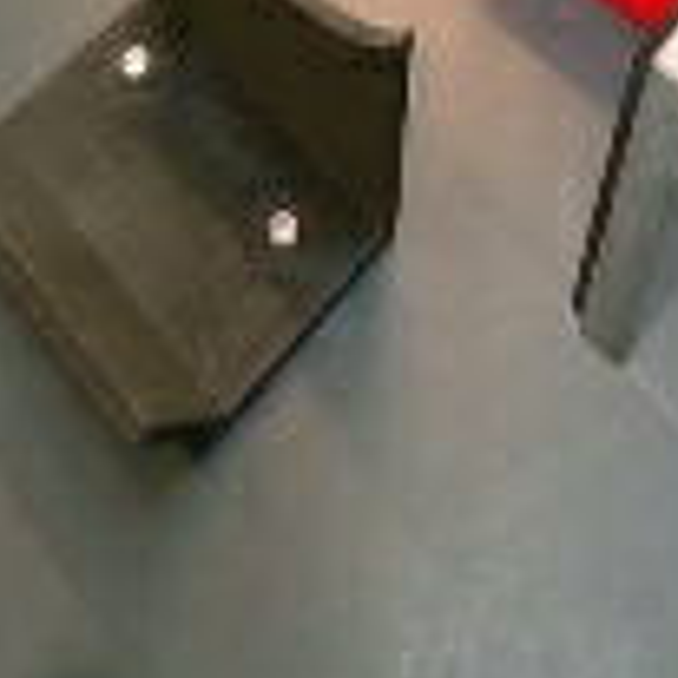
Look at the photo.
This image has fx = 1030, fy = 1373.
Is the spot at (x=562, y=385) less than 0.5 m from the camera? True or false?
true
In terms of distance to the camera, which is greater: the spot at (x=121, y=167) or the spot at (x=102, y=365)?
spot at (x=121, y=167)
Camera-to-dark fixture at (x=167, y=213) range in m? Digits only.
0.338
The spot at (x=411, y=253) or the spot at (x=385, y=628), which one's closer?
spot at (x=385, y=628)
Find the distance between the spot at (x=325, y=582) and the camera. I need it in m. Digits only.
0.299
Need depth of the spot at (x=16, y=536) from the camera. I need it in m. Digits only.
0.303
